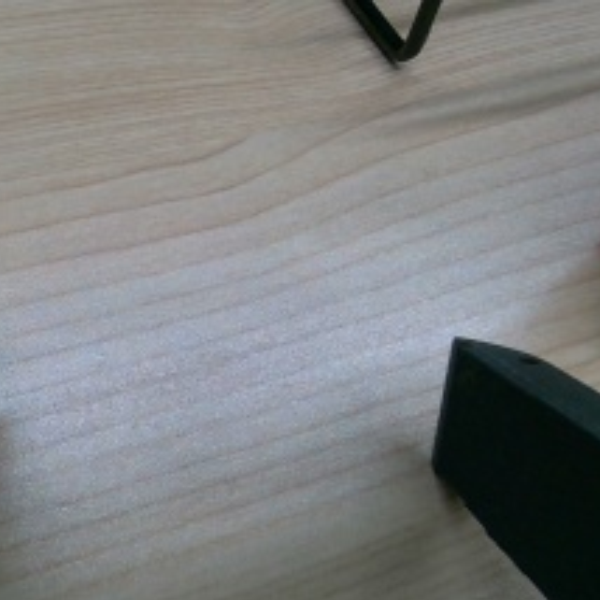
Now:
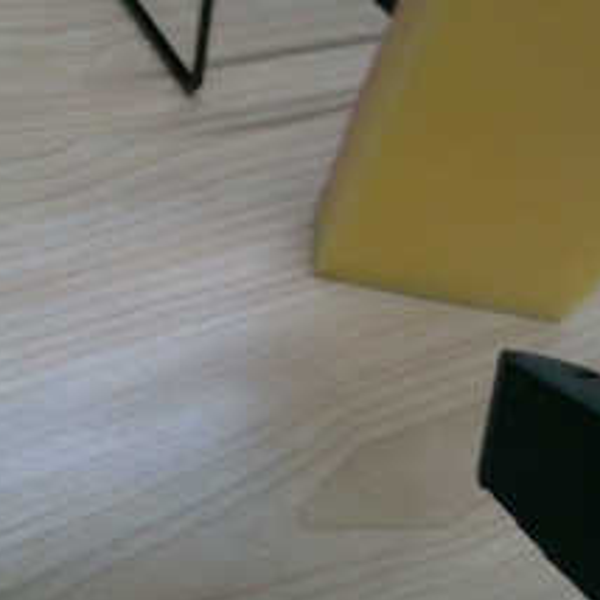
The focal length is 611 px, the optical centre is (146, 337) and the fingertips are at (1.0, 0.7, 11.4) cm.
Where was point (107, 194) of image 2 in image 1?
[296, 221]
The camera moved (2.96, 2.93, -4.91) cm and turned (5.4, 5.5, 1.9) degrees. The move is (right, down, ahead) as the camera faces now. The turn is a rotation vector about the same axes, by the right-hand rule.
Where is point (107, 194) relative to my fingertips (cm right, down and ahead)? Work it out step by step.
Same point in image 1: (296, 221)
Lens distortion: small
With the camera's turn undone = (296, 221) rotated by (-5.4, -5.5, -1.9) degrees = (231, 278)
Shift in x = 231 - 107 = 124 px
Pixels from centre = 231 - 146 = 85 px
Depth = (focal length * move right - pixels from centre * move ahead) / shift = (611 * 2.96 - 85 * (-4.91)) / 124 = (1808.56 - (-417.35)) / 124 = 2225.91 / 124 = 18.0 cm
Right of the camera = (x - centre x) * depth / focal length = (107 - 146) * 18.0 / 611 = -1.1 cm
Down from the camera = (y - centre y) * depth / focal length = (194 - 337) * 18.0 / 611 = -4.2 cm
Offset = (right, down, depth) - fingertips = (-1.1, -4.2, 18.0) - (1.0, 0.7, 11.4) = (-2.1, -4.9, 6.6) cm
Between the fingers? no
